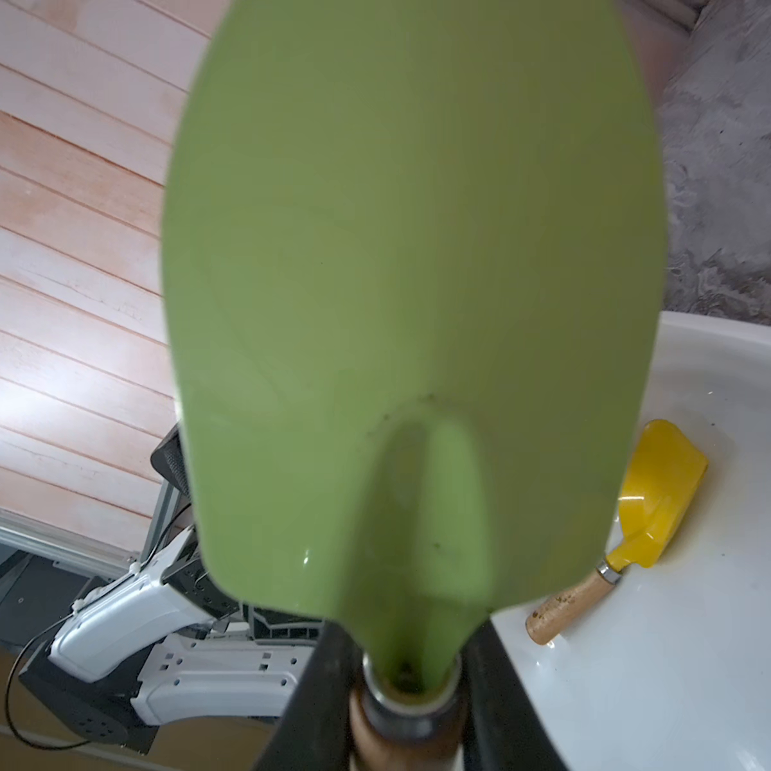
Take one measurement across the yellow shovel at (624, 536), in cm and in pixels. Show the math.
Actual size ≈ 14.7 cm
Endpoints: (574, 620), (685, 437)
Size in the image = sqrt((685 - 574)^2 + (620 - 437)^2) = 214 px
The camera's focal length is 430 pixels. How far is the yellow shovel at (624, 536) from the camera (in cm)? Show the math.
Depth = focal length * actual size / size in the image = 430 * 14.7 / 214 = 29.5 cm
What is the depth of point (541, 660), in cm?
35.3
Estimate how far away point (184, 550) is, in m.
0.336
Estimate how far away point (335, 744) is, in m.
0.062
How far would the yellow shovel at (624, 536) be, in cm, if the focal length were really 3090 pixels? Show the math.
Depth = focal length * actual size / size in the image = 3090 * 14.7 / 214 = 212.3 cm
